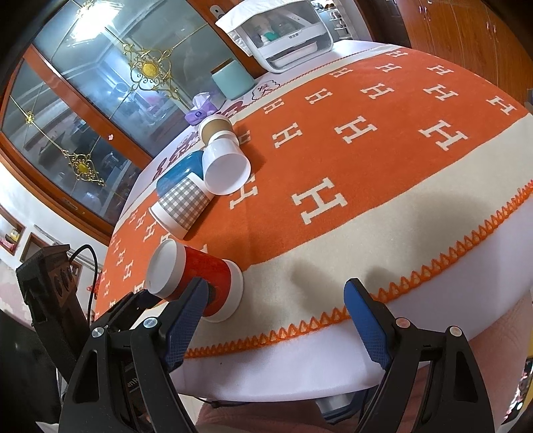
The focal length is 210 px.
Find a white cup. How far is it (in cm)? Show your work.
Location: (226, 167)
Endpoints: (202, 168), (250, 163)
Span in the image = sqrt((250 - 202)^2 + (168 - 163)^2) = 48 px
Real span: about 6.5 cm
Depth = focal length * real span / span in the image = 210 * 6.5 / 48 = 28.4 cm
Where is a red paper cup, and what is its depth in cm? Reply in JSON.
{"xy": [175, 263], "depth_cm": 14.5}
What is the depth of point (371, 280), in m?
0.141
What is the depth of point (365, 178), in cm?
18.8
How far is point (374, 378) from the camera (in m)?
0.103
